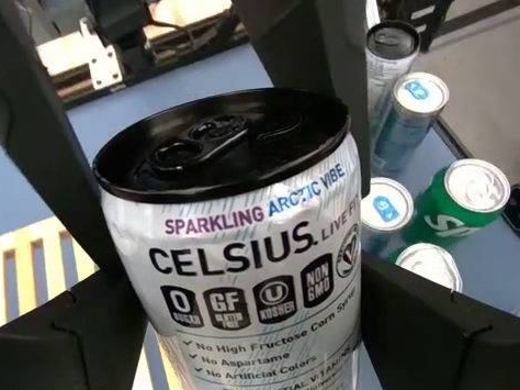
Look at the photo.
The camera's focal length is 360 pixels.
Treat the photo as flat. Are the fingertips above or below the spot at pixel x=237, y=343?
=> above
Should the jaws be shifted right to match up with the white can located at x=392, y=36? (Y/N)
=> Y
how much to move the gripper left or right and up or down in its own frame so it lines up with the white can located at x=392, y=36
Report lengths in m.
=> right 0.18 metres, up 0.09 metres
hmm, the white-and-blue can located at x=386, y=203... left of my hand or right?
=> right
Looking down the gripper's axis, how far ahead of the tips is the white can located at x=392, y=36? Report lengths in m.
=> approx. 0.33 metres
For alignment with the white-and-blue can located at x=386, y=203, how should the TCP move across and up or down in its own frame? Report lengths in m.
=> right 0.15 metres, down 0.06 metres
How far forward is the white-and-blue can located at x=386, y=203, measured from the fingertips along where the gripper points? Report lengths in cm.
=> approx. 21 centimetres
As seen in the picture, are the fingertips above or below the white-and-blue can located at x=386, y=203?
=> below
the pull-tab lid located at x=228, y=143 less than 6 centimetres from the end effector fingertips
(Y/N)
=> Y
